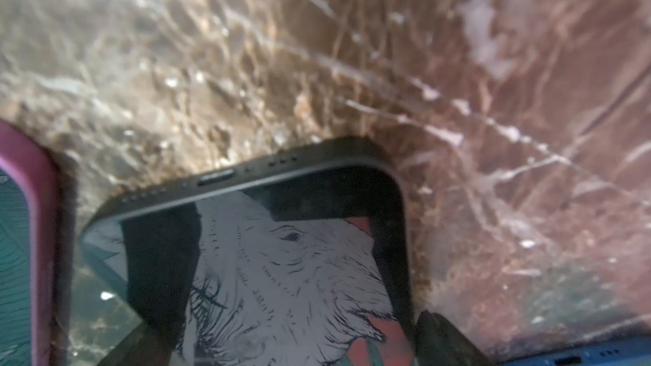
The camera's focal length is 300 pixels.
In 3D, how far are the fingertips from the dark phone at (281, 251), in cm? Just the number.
4.1
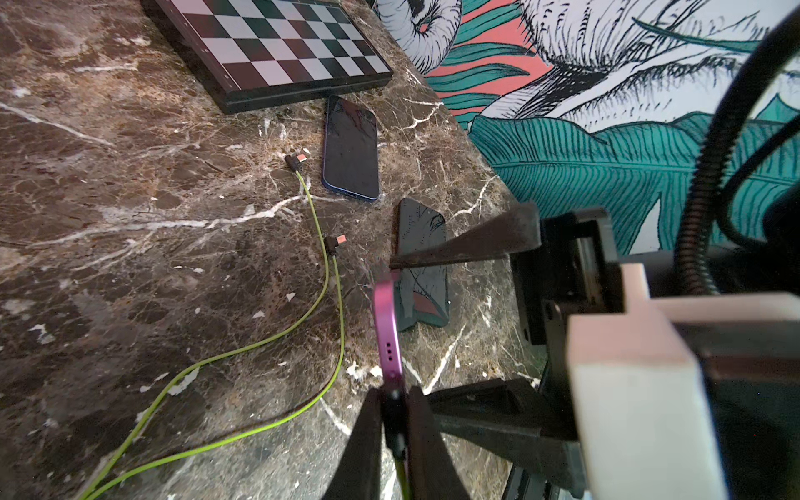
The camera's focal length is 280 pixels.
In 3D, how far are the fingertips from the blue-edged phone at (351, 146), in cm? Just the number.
31.0
